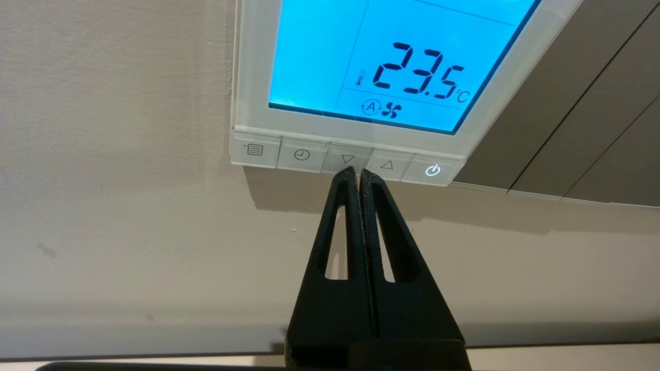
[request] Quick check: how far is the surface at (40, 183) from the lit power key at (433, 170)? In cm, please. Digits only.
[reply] 16.1
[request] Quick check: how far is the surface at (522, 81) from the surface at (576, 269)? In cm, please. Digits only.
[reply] 21.9
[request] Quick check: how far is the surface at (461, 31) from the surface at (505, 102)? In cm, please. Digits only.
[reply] 3.2
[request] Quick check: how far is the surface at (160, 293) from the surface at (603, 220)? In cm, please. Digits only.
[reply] 28.4
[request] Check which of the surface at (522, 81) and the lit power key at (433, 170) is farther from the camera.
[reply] lit power key at (433, 170)
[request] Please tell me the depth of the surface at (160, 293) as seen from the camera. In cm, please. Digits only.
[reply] 21.7
